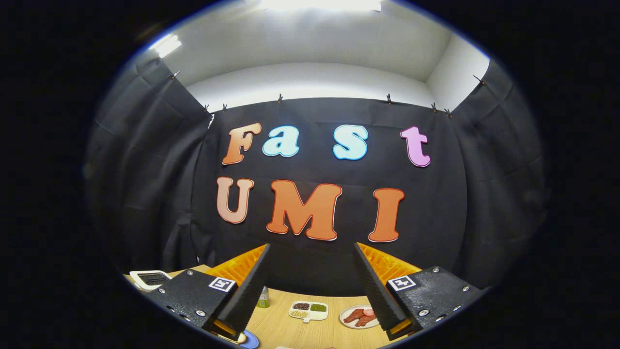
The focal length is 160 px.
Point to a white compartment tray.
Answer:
(309,311)

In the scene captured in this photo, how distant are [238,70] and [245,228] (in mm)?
2088

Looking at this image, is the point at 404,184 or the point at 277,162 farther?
the point at 277,162

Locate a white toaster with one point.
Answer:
(150, 279)

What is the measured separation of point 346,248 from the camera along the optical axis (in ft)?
2.184

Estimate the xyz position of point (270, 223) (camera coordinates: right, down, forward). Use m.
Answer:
(-0.222, 0.248, 0.753)

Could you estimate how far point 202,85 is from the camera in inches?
55.14

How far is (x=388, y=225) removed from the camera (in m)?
0.656

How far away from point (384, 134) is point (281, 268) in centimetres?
96.1

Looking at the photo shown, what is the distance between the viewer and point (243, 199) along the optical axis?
32.22 inches

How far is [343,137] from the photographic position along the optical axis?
763mm

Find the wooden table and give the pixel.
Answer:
[280, 325]

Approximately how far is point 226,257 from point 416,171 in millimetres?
1251

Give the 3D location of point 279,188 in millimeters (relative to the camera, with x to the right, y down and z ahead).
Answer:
(-176, 43, 774)

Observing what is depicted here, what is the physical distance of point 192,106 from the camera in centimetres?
83.5

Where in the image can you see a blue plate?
[251, 341]

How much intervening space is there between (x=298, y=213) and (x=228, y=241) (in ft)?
1.741

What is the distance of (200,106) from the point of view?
3.045ft

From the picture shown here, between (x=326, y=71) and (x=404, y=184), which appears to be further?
(x=326, y=71)

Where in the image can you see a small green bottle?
[262, 297]

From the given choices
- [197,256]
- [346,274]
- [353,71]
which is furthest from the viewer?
[353,71]

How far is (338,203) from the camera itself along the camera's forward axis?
0.712 meters
